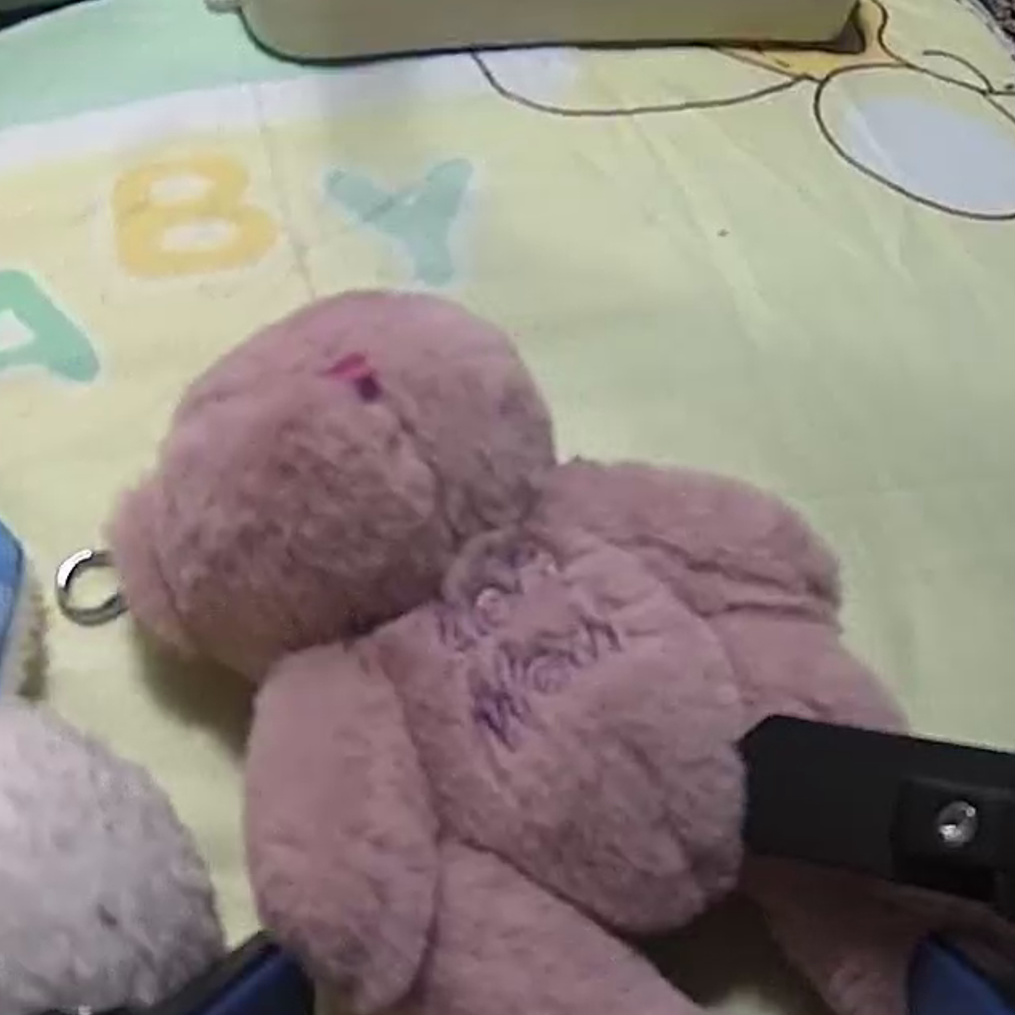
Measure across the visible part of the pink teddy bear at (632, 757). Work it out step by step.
Physical size ≈ 8.9 cm
Edges: (262, 915), (856, 662)
Apparent size = √((856 − 262)² + (915 − 662)²) = 646 px
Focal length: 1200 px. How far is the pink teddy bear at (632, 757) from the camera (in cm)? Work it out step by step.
Distance from the camera = focal length × physical size ÷ apparent size = 1200 × 8.9 ÷ 646 = 16.5 cm
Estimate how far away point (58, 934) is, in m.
0.108
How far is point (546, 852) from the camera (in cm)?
14.9
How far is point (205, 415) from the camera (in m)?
0.156
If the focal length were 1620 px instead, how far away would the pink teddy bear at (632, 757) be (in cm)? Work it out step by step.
Distance from the camera = focal length × physical size ÷ apparent size = 1620 × 8.9 ÷ 646 = 22.3 cm
